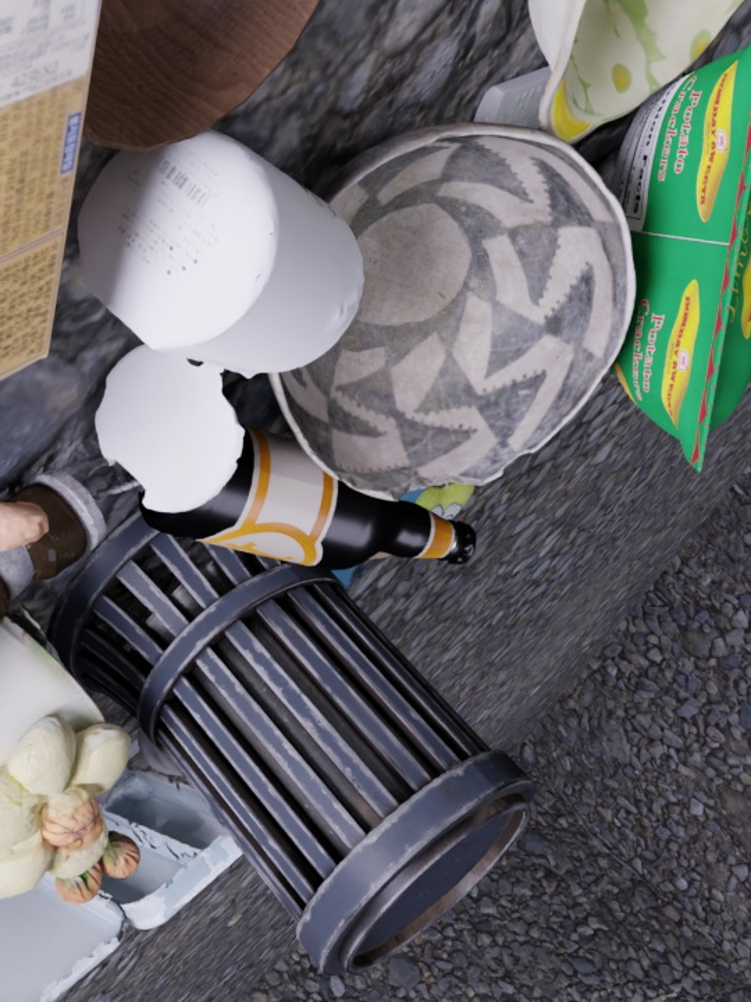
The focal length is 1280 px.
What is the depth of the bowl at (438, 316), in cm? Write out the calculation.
Edge pixels: (452, 125), (452, 483)
True span ~ 16.7 cm
Span in pixels = 483 - 125 = 358 px
Depth = focal length * true span / span in pixels = 1280 * 16.7 / 358 = 59.7 cm
